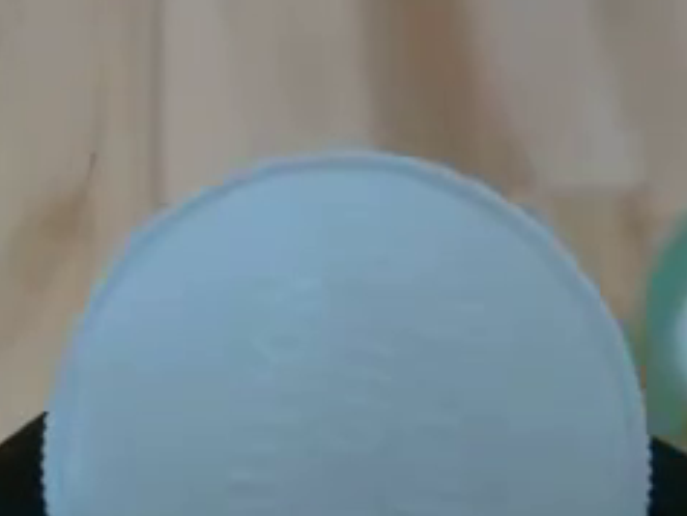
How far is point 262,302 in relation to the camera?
71 mm

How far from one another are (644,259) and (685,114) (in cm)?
5.6

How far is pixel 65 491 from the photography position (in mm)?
68

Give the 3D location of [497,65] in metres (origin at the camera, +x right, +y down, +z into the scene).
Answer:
(0.051, -0.066, 0.329)

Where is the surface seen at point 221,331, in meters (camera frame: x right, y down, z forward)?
(-0.009, 0.006, 0.070)

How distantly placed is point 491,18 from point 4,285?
19.0cm

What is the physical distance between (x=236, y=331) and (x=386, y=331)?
11 millimetres

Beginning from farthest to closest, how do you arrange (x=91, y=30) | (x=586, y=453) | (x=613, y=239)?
1. (x=91, y=30)
2. (x=613, y=239)
3. (x=586, y=453)

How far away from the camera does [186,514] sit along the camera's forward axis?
67 millimetres

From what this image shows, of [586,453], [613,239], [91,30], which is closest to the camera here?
[586,453]

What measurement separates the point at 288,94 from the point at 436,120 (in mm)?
51

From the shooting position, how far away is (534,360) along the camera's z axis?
0.233 feet

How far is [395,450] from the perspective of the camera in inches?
2.71

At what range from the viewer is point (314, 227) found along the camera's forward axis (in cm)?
7.2

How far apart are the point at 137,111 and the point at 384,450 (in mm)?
267

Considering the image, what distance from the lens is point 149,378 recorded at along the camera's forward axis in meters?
0.069

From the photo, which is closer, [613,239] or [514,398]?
[514,398]

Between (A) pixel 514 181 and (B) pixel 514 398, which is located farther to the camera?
(A) pixel 514 181

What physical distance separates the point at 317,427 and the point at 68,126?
268 millimetres

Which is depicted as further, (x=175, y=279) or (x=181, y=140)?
(x=181, y=140)

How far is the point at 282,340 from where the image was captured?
0.070m

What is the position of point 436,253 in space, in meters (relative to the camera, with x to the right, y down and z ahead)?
(0.007, 0.000, 0.072)

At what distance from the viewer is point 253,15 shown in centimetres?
33.3
